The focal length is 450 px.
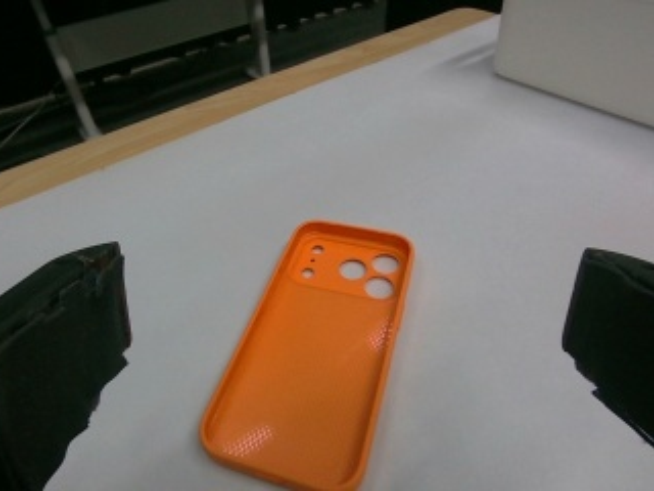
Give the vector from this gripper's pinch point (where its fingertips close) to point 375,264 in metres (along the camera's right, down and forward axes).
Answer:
(0.026, 0.004, 0.163)

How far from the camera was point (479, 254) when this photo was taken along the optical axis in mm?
281

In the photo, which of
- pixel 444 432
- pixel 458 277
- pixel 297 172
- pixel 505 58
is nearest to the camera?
pixel 444 432

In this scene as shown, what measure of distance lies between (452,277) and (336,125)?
196 millimetres

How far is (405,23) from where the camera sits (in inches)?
60.63

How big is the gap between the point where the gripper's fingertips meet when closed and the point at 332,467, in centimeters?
11.6

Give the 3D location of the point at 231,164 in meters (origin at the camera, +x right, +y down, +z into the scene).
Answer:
(-0.078, -0.066, 0.362)

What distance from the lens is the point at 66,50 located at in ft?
4.655

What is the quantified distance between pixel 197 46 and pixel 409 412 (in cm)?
227.1

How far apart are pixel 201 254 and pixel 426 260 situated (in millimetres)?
143

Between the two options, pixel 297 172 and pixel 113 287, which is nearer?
pixel 113 287

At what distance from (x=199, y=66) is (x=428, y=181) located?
2037mm

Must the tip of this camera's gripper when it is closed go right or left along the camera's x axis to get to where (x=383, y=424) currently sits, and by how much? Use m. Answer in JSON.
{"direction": "right", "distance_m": 0.022}

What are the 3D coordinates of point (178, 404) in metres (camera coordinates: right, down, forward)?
(-0.072, 0.077, 0.212)

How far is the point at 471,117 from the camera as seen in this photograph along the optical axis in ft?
1.326

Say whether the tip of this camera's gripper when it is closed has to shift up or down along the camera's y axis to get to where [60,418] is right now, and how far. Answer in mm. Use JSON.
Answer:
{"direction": "down", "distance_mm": 19}

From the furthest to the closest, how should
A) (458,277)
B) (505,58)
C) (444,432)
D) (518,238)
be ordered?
(505,58) > (518,238) > (458,277) > (444,432)

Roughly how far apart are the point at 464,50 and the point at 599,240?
321 millimetres

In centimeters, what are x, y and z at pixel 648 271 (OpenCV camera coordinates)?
(4.7, 0.4, 6.7)

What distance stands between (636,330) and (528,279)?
0.214 m

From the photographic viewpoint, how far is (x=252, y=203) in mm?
324

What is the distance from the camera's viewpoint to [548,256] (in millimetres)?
279

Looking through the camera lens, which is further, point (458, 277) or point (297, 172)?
point (297, 172)

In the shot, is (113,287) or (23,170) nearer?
(113,287)

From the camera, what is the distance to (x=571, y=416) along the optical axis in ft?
0.674

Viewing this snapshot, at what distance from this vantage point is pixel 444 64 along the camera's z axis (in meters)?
0.493

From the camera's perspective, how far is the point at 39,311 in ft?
0.208
